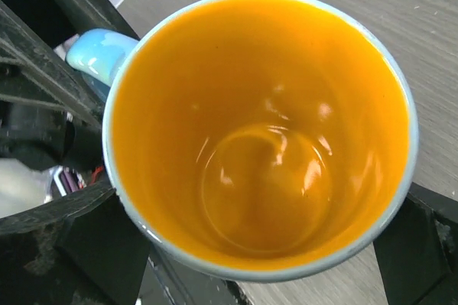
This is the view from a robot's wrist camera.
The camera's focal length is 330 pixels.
Q1. After turning the image a quarter turn counterclockwise, would the orange mug sit above or below the blue handle?
A1. above

Q2. Measuring distance in pixels from the image's bottom edge, which of the blue handle or the orange mug is farther?
A2. the blue handle

Q3. Would the blue handle have to shift right in the image to move horizontally toward the orange mug?
A3. yes

